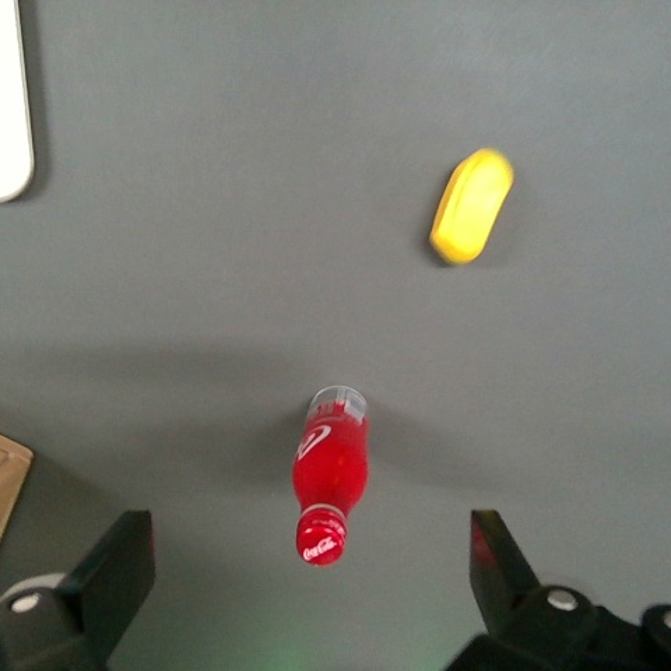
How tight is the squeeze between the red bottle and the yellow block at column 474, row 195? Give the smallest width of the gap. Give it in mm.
133 mm

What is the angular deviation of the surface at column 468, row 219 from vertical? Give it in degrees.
79 deg

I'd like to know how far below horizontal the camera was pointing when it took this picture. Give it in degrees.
75 deg

